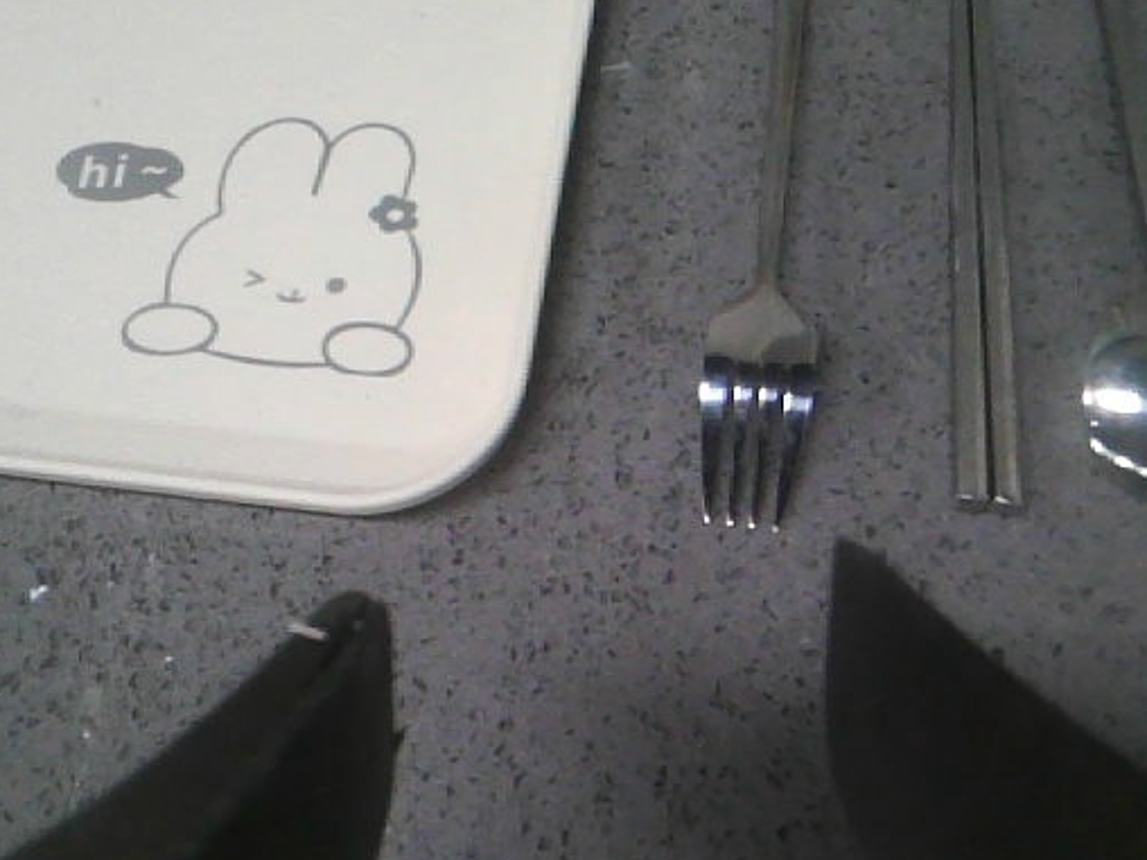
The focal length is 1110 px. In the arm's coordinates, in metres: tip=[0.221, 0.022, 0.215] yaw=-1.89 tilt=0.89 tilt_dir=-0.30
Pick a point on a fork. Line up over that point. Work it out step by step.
Fork: at (759, 369)
Spot straight below the gripper: (641, 819)
Offset right in the image ≈ 0.029 m
Offset up in the image ≈ 0.088 m
Image right, in the arm's axes = (cos(yaw), sin(yaw)) = (cos(-1.89), sin(-1.89)) = (-0.314, -0.949)
Image up, in the arm's axes = (-sin(yaw), cos(yaw)) = (0.949, -0.314)
Move = offset right × image right + offset up × image up = 0.029 × (-0.314, -0.949) + 0.088 × (0.949, -0.314) = (0.074, -0.055) m
Goal = tip + move = (0.221, 0.022) + (0.074, -0.055) = (0.295, -0.033) m
Length of the move = √(0.074² + (-0.055)²) = 0.092 m
Lined up before moving (within 0.02 m)? 0.092 ≥ 0.02, so no
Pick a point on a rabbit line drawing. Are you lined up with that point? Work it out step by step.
Rabbit line drawing: at (296, 274)
Spot straight below the gripper: (641, 819)
Offset right in the image ≈ -0.077 m
Offset up in the image ≈ 0.122 m
Image right, in the arm's axes = (cos(yaw), sin(yaw)) = (cos(-1.89), sin(-1.89)) = (-0.314, -0.949)
Image up, in the arm's axes = (-sin(yaw), cos(yaw)) = (0.949, -0.314)
Move = offset right × image right + offset up × image up = -0.077 × (-0.314, -0.949) + 0.122 × (0.949, -0.314) = (0.140, 0.035) m
Goal = tip + move = (0.221, 0.022) + (0.140, 0.035) = (0.361, 0.057) m
Length of the move = √(0.140² + 0.035²) = 0.144 m
Lined up (within 0.02 m)? 0.144 ≥ 0.02, so no
